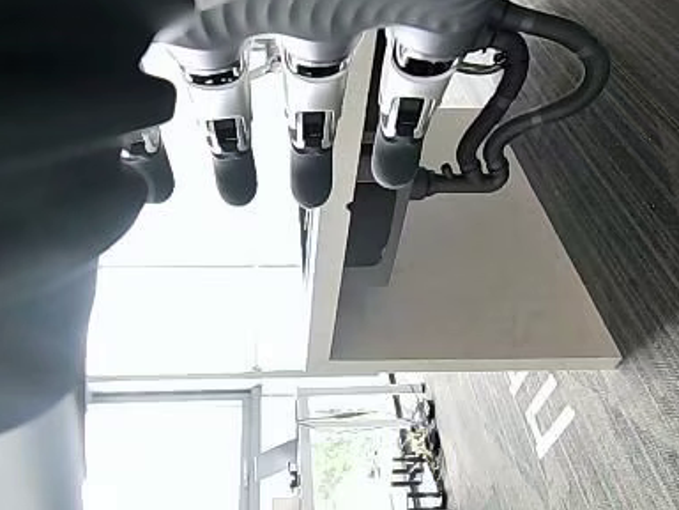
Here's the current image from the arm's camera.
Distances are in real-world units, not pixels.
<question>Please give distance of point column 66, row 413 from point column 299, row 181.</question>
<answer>14.7 cm</answer>
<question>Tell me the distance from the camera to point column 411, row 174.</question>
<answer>20.9 cm</answer>
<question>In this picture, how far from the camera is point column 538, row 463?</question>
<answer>144.7 cm</answer>
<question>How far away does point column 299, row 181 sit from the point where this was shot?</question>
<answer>19.8 cm</answer>
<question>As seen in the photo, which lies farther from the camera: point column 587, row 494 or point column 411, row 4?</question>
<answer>point column 587, row 494</answer>
